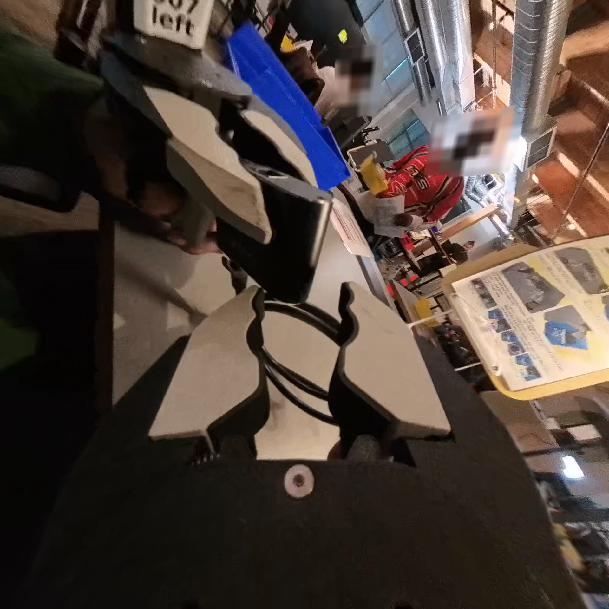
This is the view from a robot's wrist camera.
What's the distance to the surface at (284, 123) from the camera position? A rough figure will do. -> I'd estimate 7 inches.
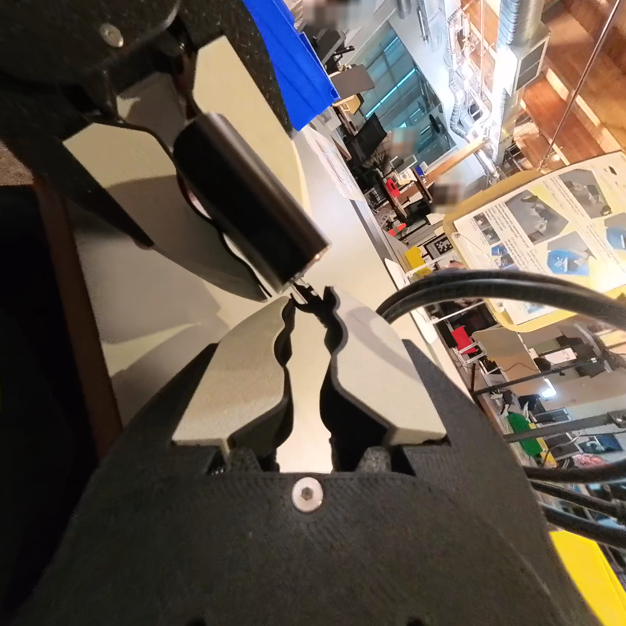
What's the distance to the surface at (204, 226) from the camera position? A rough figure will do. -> I'd estimate 4 inches.
